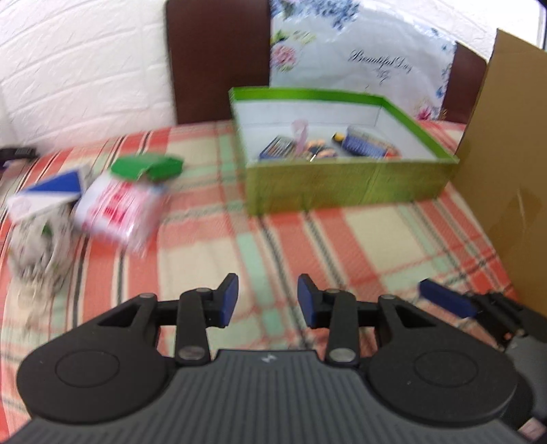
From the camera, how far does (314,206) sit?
10.57 inches

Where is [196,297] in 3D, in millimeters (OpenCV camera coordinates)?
(-27, 30, 94)

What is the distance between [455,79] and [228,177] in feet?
2.127

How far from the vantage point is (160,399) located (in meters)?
0.042

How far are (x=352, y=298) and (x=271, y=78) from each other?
40.6cm

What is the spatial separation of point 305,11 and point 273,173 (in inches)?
12.62

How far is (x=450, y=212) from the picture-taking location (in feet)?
0.953

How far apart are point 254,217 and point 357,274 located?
0.383ft

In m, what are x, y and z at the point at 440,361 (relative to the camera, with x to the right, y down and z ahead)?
(0.046, 0.037, 0.048)

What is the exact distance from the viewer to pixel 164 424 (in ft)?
0.117

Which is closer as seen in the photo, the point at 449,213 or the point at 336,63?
the point at 449,213

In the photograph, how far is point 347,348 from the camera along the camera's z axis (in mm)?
62

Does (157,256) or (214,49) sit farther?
(214,49)

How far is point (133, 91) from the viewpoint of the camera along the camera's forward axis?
359mm

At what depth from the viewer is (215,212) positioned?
26.5 cm

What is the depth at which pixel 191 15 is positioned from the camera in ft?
0.937

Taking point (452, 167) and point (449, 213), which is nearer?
point (452, 167)

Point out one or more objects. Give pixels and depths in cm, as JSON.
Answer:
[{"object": "plaid table", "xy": [342, 246], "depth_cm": 24.3}]
